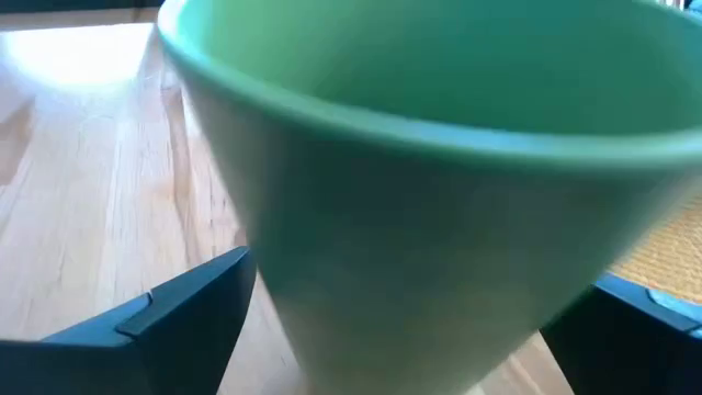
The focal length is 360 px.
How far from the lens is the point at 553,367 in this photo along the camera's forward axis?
0.466 ft

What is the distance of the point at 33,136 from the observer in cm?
24.4

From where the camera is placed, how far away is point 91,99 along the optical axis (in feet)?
0.94

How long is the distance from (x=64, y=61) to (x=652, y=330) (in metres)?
0.46

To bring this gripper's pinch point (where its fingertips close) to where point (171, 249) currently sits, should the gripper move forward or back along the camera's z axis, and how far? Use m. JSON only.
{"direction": "forward", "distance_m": 0.068}

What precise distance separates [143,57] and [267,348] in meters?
0.34

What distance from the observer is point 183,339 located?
0.07 metres

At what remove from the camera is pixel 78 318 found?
5.83 inches

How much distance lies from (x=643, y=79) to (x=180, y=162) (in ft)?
0.77

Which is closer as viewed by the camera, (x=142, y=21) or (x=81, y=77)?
(x=81, y=77)

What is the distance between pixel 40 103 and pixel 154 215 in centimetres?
18.2

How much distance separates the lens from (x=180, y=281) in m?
0.08

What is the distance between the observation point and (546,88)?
8.3 centimetres

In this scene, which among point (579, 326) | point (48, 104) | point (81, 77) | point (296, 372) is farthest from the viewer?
point (81, 77)

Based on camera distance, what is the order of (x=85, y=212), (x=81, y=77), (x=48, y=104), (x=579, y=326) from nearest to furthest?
1. (x=579, y=326)
2. (x=85, y=212)
3. (x=48, y=104)
4. (x=81, y=77)

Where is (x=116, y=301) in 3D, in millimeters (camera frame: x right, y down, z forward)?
(-105, 45, 155)

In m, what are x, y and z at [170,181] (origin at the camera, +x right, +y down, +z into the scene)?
(-0.113, -0.010, 0.215)

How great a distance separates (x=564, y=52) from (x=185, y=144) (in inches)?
9.21

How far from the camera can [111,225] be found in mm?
187

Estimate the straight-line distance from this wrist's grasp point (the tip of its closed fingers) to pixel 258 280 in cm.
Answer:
8.1

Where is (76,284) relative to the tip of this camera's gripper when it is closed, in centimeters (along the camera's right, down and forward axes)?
(-13.8, 2.1, 5.1)

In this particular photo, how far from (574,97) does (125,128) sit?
0.28 meters

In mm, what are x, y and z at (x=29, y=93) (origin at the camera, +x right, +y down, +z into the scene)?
(-267, -86, 288)

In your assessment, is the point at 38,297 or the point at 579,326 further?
the point at 38,297

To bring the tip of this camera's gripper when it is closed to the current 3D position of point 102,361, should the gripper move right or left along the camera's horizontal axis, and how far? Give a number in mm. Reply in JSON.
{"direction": "left", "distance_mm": 47}

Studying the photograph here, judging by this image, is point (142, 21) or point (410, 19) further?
point (142, 21)

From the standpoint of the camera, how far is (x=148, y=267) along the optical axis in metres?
0.17
